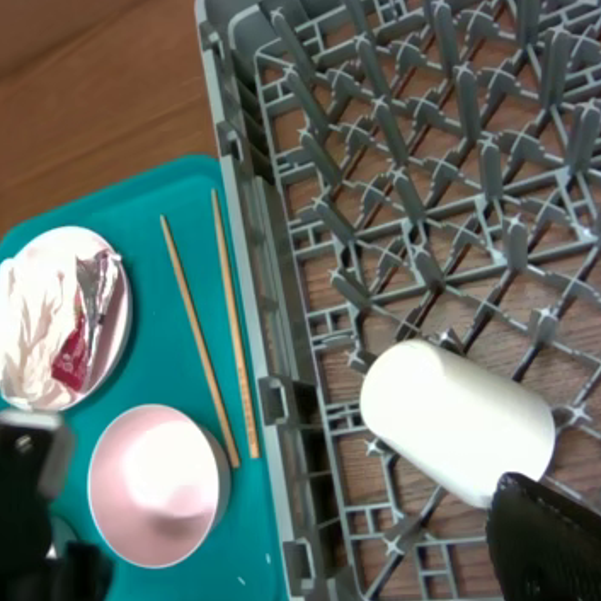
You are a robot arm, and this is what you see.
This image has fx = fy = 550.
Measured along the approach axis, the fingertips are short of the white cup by 157 mm.
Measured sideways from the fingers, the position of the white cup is 119 mm to the right.
